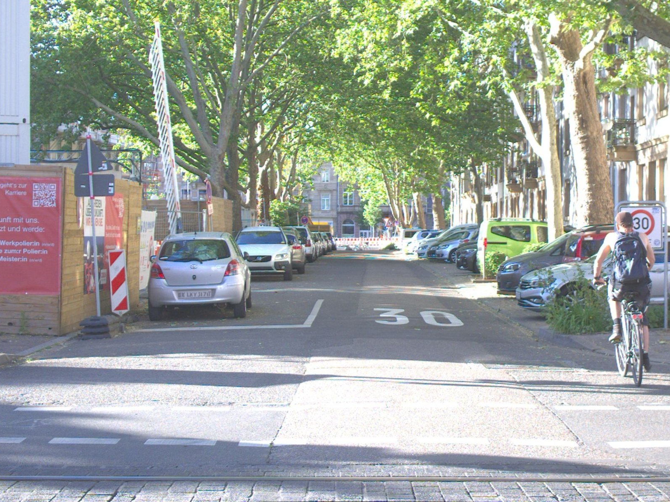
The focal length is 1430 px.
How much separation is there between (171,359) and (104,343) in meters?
2.94

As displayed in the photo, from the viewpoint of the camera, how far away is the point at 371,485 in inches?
361

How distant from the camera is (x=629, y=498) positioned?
869 cm

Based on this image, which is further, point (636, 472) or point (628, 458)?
point (628, 458)

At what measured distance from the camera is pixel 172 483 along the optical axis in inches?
356

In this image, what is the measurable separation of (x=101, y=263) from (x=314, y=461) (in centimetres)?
1446

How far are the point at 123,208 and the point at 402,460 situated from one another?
16.2 metres

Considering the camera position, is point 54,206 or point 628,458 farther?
point 54,206

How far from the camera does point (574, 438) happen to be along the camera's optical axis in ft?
36.4

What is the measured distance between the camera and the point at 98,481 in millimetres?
9240

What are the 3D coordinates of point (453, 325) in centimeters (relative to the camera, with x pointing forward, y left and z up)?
(2347, -194, -121)

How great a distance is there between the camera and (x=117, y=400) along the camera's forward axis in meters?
13.4

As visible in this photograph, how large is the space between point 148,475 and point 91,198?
13679mm

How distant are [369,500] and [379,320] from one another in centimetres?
1540

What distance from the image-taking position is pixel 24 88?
76.8 ft

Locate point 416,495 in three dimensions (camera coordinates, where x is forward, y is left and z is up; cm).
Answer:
(873, -49, -148)

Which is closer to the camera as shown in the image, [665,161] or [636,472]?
[636,472]

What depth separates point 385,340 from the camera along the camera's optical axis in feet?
65.3

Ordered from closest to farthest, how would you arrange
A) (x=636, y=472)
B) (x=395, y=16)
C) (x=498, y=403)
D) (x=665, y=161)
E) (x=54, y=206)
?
(x=636, y=472) < (x=498, y=403) < (x=54, y=206) < (x=395, y=16) < (x=665, y=161)

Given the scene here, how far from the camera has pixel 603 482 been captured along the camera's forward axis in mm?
9337

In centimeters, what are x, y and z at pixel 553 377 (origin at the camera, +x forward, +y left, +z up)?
(1567, -239, -137)

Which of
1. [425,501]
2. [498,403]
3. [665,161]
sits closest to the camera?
[425,501]

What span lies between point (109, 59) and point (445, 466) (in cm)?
5118
